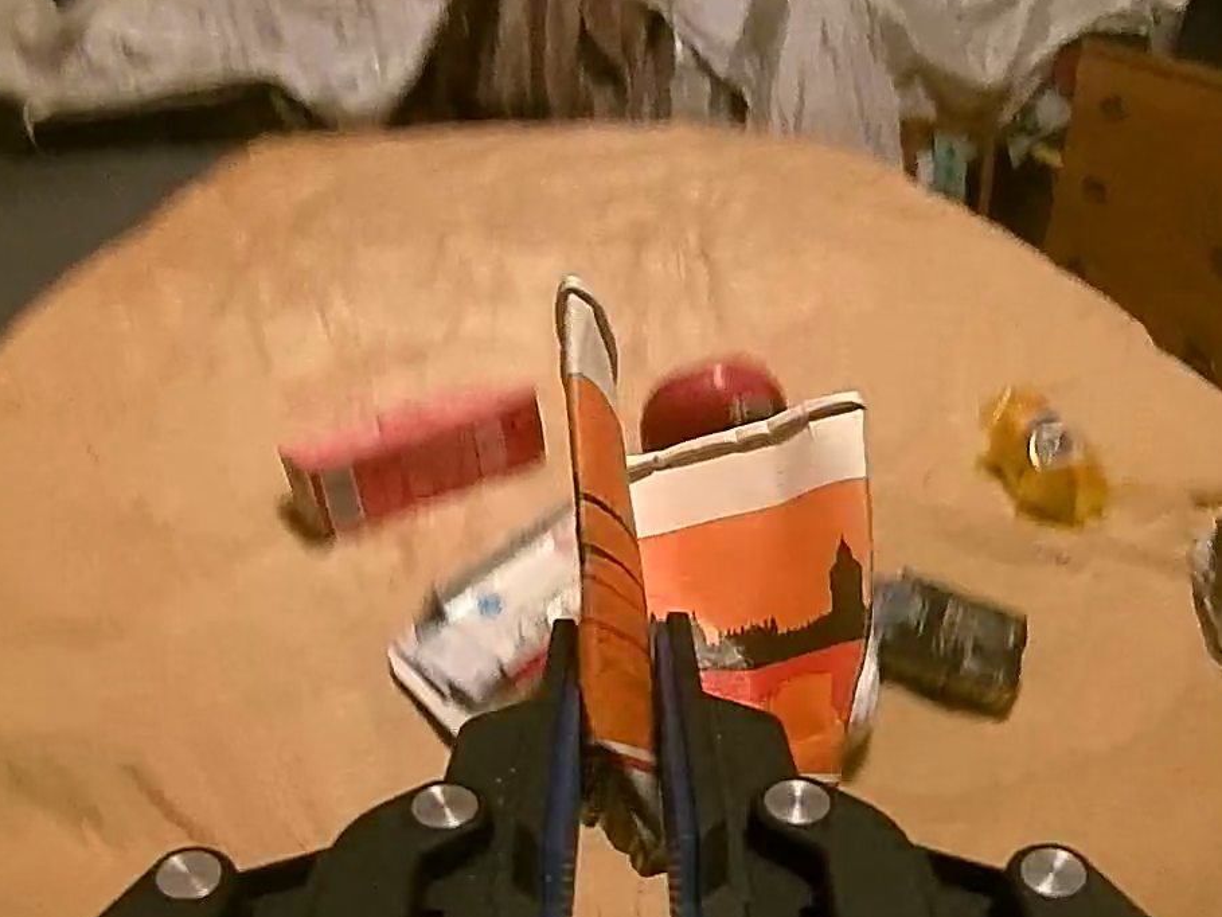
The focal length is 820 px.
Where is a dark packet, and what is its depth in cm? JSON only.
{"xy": [949, 625], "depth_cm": 32.1}
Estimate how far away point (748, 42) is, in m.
1.92
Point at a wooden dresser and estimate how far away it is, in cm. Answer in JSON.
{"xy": [1194, 219], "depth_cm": 118.8}
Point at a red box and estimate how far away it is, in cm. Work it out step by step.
Position in the image: (414, 468)
Endpoints: (290, 501), (539, 415)
Size in the image = sqrt((539 - 290)**2 + (501 - 415)**2) = 263 px
Real size ~ 13.8 cm
Depth = focal length * real size / size in the image = 820 * 13.8 / 263 = 43.0 cm
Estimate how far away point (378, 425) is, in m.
0.40
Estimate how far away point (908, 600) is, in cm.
33.0
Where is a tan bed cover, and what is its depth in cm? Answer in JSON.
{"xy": [78, 638], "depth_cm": 30.3}
